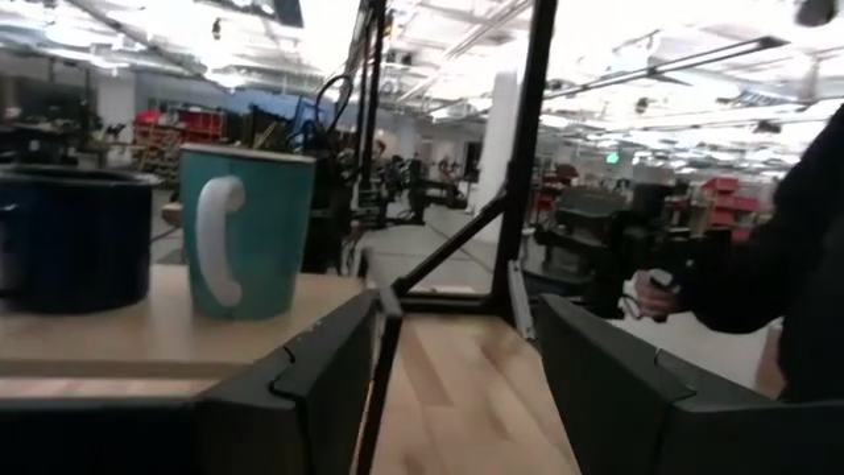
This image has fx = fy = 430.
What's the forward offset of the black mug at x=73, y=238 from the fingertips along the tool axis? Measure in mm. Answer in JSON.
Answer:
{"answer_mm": 155}
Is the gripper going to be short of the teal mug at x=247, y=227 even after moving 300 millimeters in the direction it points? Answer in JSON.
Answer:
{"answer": false}
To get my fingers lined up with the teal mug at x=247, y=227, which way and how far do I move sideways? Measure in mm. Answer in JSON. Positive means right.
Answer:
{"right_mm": -130}
